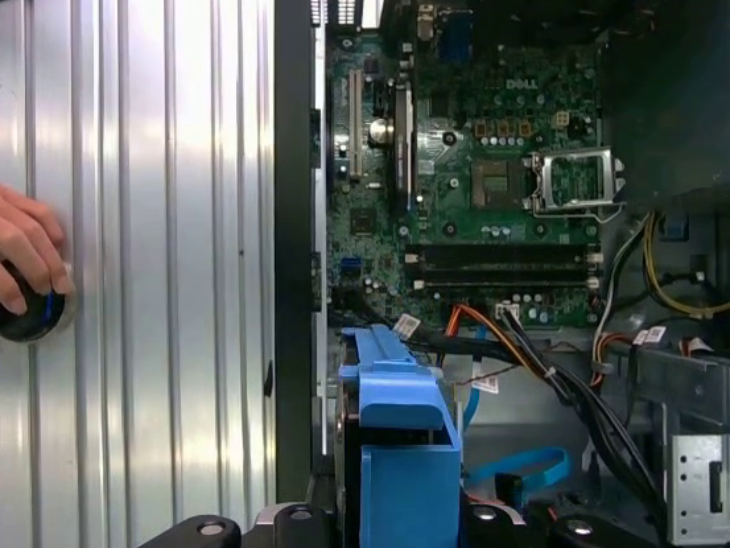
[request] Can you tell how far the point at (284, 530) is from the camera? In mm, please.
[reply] 106 mm.
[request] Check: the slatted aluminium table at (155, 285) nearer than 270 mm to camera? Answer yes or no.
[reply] No.
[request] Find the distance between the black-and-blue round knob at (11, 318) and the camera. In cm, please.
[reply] 38.3 cm.
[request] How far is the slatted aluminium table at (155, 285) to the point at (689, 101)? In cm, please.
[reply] 41.7 cm.
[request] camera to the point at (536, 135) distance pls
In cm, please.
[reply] 43.8 cm.
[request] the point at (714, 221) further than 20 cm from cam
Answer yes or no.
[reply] Yes.
